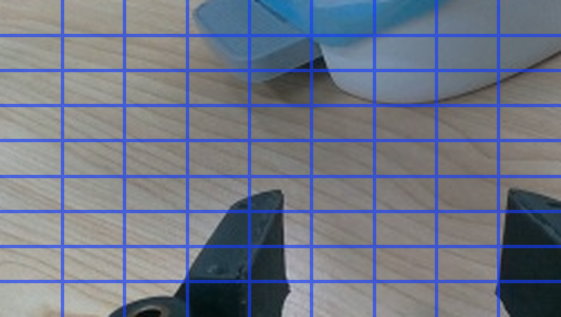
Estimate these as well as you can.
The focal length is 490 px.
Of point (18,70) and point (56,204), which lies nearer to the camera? point (56,204)
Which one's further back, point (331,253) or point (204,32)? point (204,32)
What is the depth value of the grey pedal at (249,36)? 20.1 centimetres
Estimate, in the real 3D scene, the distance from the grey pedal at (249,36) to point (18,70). 17.9 centimetres
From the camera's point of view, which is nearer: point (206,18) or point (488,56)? point (488,56)
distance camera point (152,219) 18.8 centimetres
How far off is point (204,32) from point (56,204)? 9.3 centimetres
